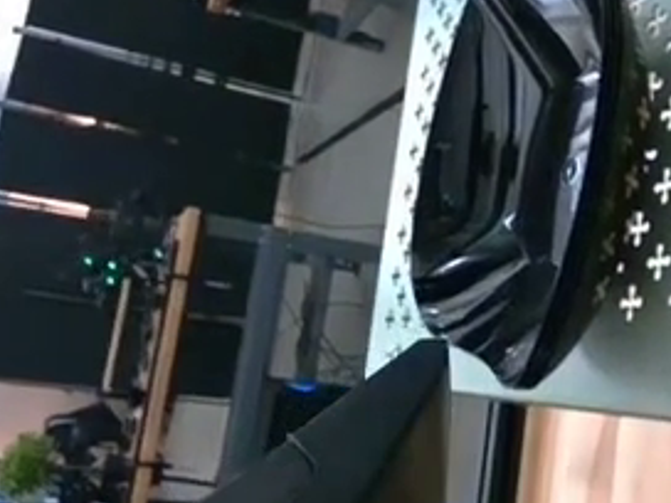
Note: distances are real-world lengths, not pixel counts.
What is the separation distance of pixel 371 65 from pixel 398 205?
3610 millimetres

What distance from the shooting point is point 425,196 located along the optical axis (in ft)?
0.697

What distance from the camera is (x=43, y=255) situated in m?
4.189

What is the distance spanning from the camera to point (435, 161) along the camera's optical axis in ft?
0.694

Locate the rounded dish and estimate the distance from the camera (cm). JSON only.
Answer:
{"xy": [516, 166], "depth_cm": 16.7}

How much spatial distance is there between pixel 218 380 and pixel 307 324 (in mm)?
399

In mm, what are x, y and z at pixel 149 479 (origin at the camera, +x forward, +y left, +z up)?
(2979, 624, -795)

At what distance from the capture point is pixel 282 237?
3134 mm

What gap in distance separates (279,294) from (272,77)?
185.1cm

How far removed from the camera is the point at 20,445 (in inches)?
119.01

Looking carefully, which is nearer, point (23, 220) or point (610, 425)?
point (610, 425)

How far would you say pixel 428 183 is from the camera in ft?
0.701

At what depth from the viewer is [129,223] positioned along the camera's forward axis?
321.2 cm

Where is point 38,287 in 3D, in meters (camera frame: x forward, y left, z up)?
(4.174, 1.372, -0.169)

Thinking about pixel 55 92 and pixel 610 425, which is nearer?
pixel 610 425

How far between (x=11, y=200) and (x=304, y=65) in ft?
5.378

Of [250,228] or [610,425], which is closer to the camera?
[610,425]

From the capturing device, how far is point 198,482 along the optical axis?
11.446 ft
